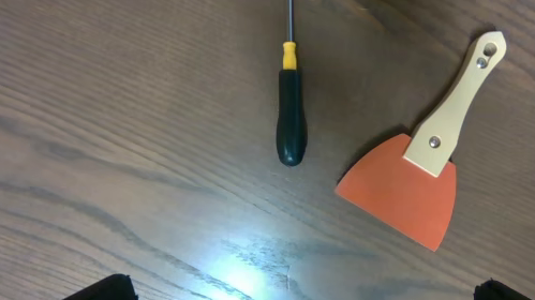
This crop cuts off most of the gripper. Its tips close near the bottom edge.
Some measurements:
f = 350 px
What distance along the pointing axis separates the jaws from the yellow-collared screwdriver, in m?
0.191
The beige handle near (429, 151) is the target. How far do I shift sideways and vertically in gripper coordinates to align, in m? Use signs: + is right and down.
[0.099, 0.035]
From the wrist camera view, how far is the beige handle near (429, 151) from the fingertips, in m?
0.217
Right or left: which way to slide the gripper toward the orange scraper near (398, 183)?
right
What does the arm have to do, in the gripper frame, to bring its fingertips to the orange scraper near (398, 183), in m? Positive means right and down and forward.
[0.074, 0.059, 0.180]
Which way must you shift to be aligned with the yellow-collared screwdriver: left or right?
left
